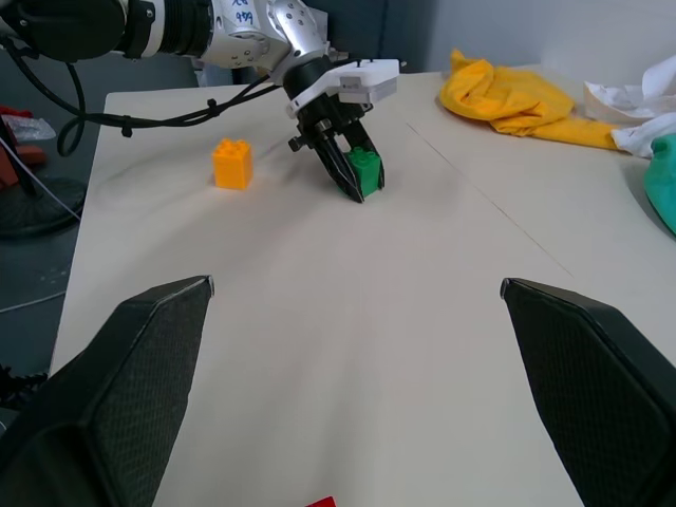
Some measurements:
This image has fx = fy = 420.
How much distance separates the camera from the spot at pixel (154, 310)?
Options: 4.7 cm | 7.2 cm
7.2 cm
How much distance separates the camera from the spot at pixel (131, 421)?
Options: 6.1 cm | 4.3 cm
6.1 cm
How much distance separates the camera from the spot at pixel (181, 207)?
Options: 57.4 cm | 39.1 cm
39.1 cm
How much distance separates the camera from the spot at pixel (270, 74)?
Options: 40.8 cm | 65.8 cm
40.8 cm
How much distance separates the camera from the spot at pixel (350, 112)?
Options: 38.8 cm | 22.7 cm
38.8 cm
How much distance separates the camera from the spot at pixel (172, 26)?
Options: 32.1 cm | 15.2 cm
32.1 cm
